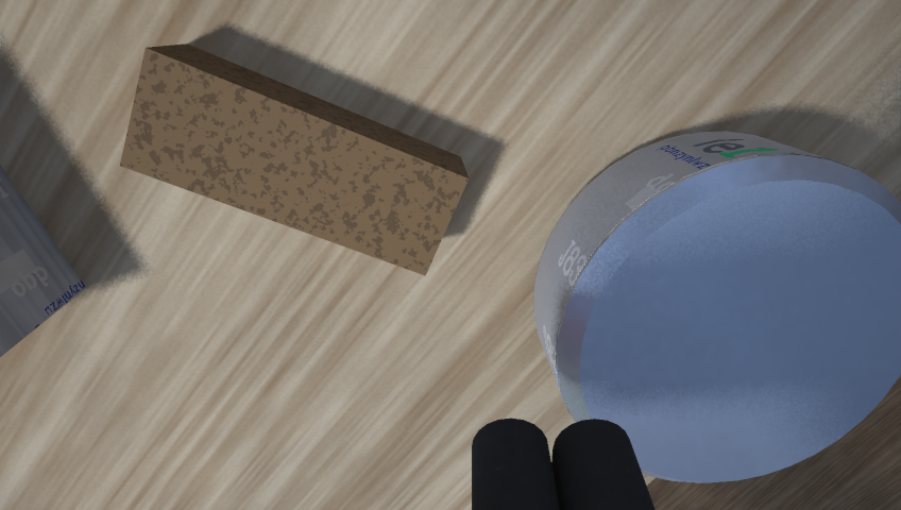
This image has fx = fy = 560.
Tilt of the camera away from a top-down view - 23 deg
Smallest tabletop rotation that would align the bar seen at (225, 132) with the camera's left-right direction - 23 deg
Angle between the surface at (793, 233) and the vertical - 90 deg
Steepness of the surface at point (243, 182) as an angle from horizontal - 0 deg
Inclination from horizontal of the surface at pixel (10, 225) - 90 deg
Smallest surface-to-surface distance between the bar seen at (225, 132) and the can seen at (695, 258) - 28 mm
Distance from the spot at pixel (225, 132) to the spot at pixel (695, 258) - 99 mm
